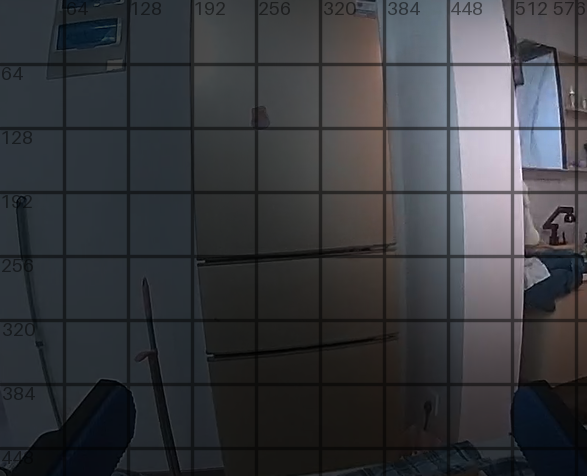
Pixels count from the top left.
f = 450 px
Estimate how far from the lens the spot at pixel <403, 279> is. About 1.8 m.
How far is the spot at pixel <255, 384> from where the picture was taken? About 1.2 m.
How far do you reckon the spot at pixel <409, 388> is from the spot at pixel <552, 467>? About 1.8 m.
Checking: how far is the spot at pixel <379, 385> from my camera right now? About 1.2 m.
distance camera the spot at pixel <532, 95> About 1.9 m.
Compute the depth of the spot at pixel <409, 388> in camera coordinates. About 1.8 m.
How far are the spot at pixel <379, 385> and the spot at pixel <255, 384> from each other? About 0.3 m.
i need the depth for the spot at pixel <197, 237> About 1.1 m.
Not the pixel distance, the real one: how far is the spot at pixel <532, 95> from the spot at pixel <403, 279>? About 1.1 m.
